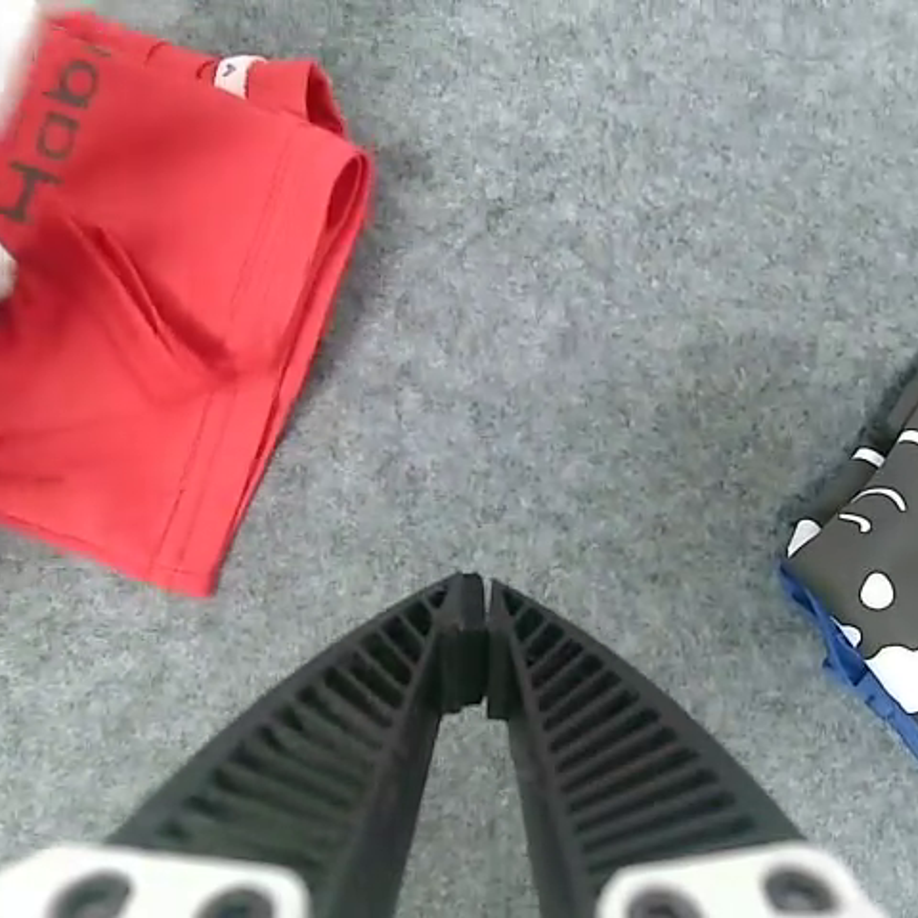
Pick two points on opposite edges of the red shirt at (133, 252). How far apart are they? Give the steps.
Physical size ~ 14.8 cm
Edges: (29, 532), (207, 56)
Size in pixels = sqrt((207 - 29)**2 + (532 - 56)**2) = 508 px
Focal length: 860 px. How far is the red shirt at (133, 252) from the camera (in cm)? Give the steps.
Distance = focal length * physical size / size in pixels = 860 * 14.8 / 508 = 25.1 cm
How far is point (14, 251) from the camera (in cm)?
23.9
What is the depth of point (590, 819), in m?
0.085
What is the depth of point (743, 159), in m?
0.312
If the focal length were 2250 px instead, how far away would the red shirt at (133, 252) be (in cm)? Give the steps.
Distance = focal length * physical size / size in pixels = 2250 * 14.8 / 508 = 65.6 cm
